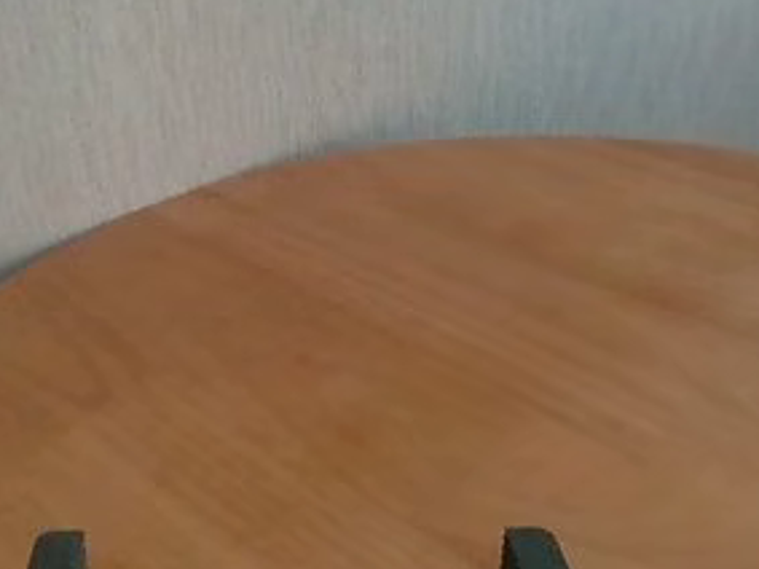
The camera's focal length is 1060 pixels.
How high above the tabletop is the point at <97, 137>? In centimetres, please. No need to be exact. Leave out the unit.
5
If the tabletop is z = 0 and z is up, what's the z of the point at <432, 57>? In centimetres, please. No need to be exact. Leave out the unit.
3
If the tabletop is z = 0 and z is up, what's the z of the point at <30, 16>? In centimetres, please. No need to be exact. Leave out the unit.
12
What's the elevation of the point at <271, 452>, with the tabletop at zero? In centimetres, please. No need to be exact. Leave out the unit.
0
